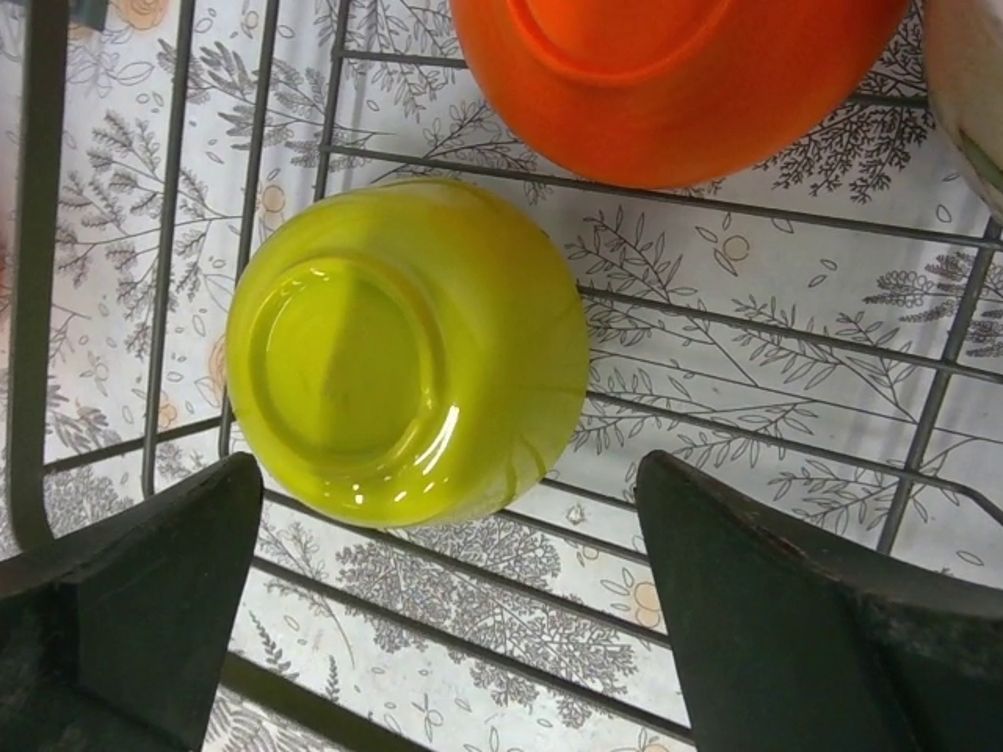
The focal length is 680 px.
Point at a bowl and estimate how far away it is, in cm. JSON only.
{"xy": [405, 348], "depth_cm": 17.1}
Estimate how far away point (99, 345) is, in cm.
31.4
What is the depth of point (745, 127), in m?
0.15
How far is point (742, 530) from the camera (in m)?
0.10
